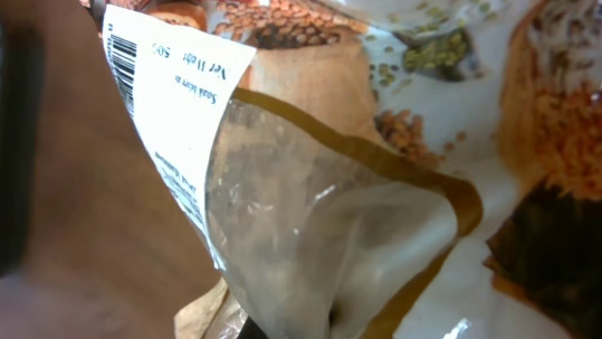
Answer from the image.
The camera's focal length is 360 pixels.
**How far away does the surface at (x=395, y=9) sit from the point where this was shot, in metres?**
about 0.20 m

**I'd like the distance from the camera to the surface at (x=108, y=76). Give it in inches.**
about 15 in

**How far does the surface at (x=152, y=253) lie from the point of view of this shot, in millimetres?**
about 324 mm

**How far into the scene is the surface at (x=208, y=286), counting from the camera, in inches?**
about 11 in

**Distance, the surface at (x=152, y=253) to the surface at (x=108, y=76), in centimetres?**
about 19 cm

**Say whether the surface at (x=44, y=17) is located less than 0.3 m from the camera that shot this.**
no

